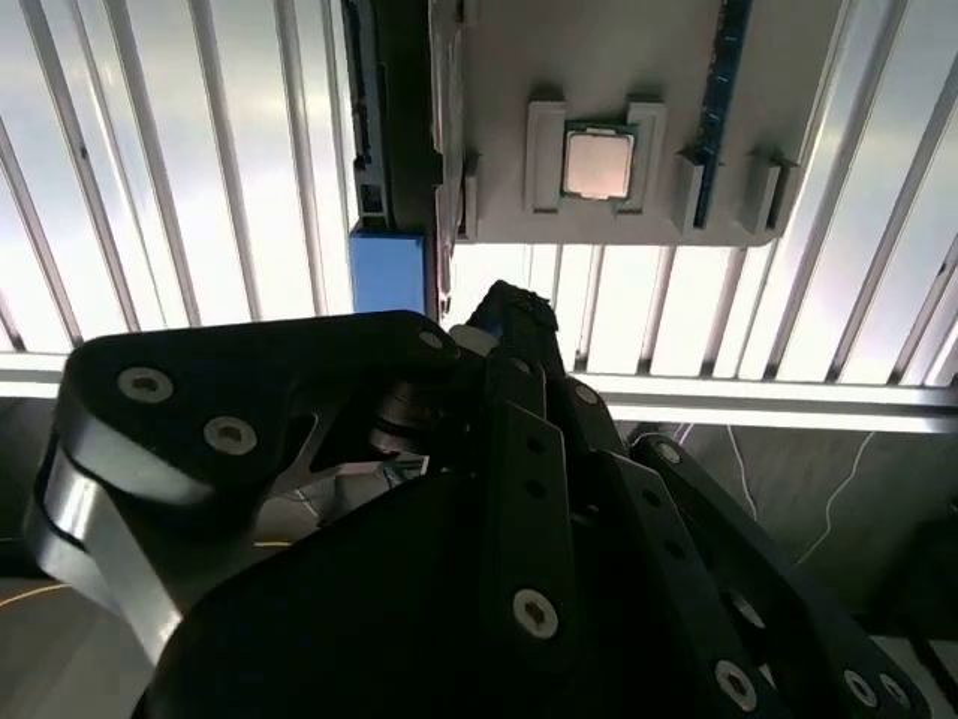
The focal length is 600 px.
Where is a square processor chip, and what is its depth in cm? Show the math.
Position in the image: (596, 173)
Opposite edges: (595, 198), (601, 127)
Size in the image = √((601 − 595)² + (198 − 127)²) = 71 px
Physical size ≈ 3.3 cm
Distance = focal length × physical size / size in the image = 600 × 3.3 / 71 = 27.9 cm
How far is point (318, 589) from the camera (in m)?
0.064
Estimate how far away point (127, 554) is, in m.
0.068
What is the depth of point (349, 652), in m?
0.059
